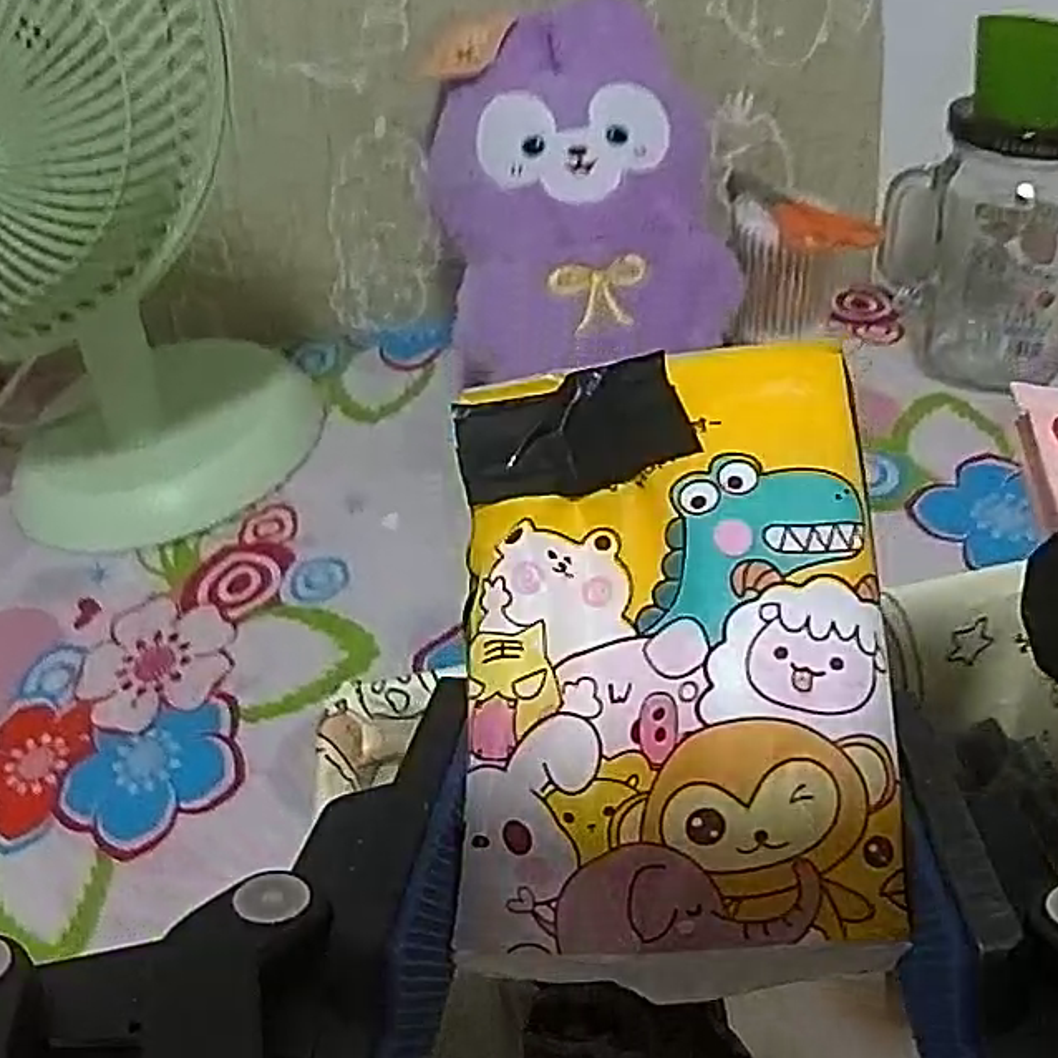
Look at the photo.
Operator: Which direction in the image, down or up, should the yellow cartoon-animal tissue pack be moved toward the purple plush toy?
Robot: Up.
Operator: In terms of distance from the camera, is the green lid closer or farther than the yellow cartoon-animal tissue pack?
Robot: Farther.
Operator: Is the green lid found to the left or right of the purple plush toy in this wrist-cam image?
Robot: Right.
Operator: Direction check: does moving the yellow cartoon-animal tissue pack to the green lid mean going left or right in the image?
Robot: Right.
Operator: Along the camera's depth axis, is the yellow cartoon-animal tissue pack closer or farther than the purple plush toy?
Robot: Closer.
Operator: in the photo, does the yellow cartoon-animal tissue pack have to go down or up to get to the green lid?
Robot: Up.
